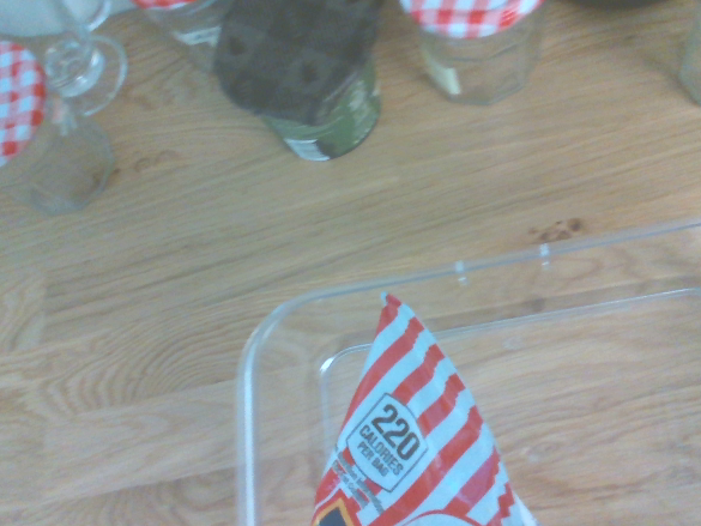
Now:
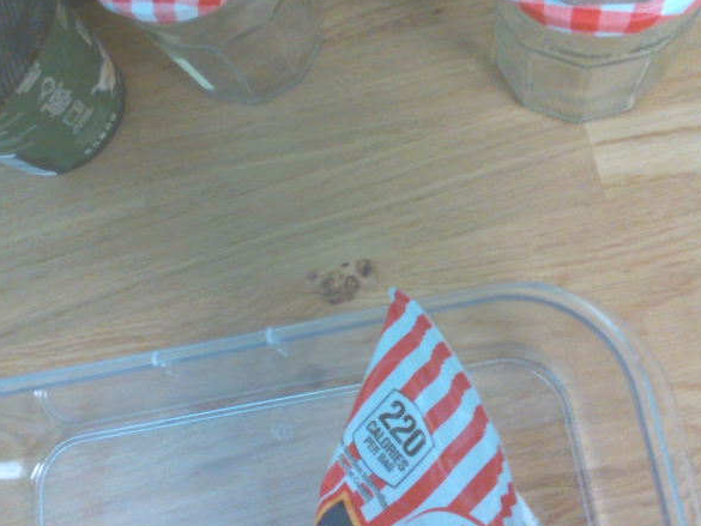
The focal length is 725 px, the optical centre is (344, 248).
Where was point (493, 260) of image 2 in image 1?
[680, 219]
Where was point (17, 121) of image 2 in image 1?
[331, 112]
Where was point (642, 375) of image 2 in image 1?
out of view
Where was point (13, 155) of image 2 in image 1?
[314, 140]
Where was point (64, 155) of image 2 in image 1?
[342, 142]
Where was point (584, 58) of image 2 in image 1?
out of view
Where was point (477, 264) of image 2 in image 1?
[667, 222]
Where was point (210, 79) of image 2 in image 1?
[461, 85]
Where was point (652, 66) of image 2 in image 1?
out of view
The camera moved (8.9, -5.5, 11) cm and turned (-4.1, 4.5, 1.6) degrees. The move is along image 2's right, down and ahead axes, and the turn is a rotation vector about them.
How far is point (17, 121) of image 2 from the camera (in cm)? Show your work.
Same point in image 1: (331, 112)
Lens distortion: small
Corrected for the turn = (331, 112) rotated by (4.1, -4.5, -1.6) degrees = (269, 58)
Disparity in x = 269 - 17 = 252 px
Pixels from centre = 269 - 344 = -75 px
Depth = (focal length * move right - pixels from centre * move ahead) / disparity = (725 * 8.9 - (-75) * 11) / 252 = (6452.5 - (-825)) / 252 = 7277.5 / 252 = 28.9 cm
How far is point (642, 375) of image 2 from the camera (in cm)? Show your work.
Same point in image 1: out of view, so can't triangulate
Estimated depth ≈ 21.3 cm
